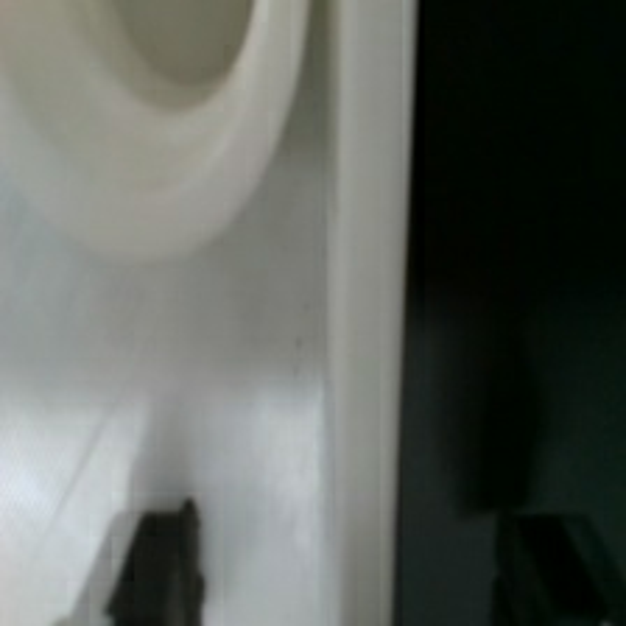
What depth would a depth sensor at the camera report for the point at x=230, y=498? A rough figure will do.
approximately 95 mm
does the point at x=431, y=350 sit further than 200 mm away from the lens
no
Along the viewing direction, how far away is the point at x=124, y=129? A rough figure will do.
approximately 73 mm
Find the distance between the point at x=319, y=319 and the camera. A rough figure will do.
approximately 86 mm
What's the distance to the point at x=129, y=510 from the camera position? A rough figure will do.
approximately 94 mm
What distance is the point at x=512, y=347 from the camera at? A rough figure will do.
approximately 89 mm
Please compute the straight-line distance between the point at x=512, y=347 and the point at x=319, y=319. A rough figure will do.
approximately 39 mm
